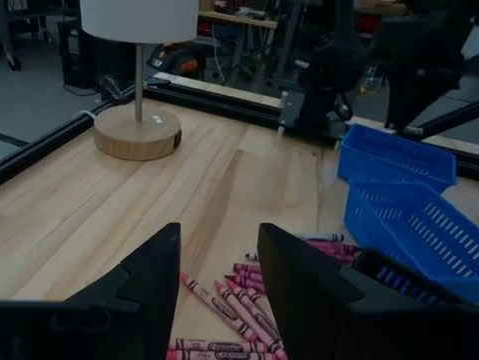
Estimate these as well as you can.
Q: If a crop mistakenly cut the lamp near (138, 134) out of the photo, which half was removed, right or left?
A: left
Q: After flipping this image so top swaps with bottom, is the lamp near (138, 134) on the right or left?
A: left
